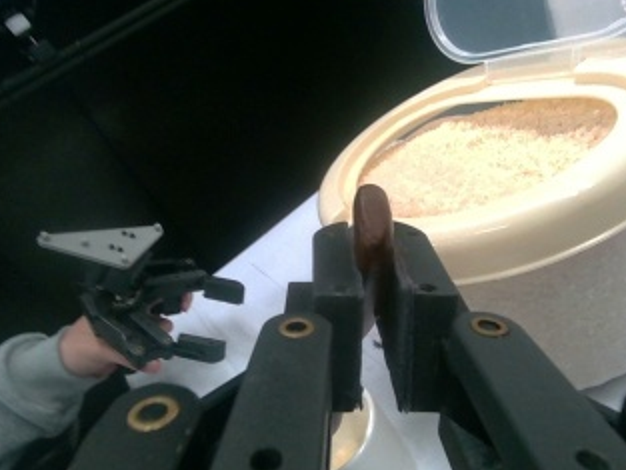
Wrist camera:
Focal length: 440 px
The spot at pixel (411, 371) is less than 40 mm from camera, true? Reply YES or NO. NO
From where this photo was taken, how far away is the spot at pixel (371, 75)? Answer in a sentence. The camera is 1470 mm from the spot at pixel (371, 75).
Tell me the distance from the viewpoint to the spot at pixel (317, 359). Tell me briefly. Maybe 64 mm.
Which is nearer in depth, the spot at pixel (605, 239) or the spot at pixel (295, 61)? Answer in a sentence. The spot at pixel (605, 239) is the nearer one.
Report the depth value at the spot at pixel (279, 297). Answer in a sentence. It's about 489 mm away.
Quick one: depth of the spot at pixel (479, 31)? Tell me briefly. Estimated at 288 mm.
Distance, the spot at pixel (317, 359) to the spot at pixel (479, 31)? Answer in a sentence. The distance is about 294 mm.
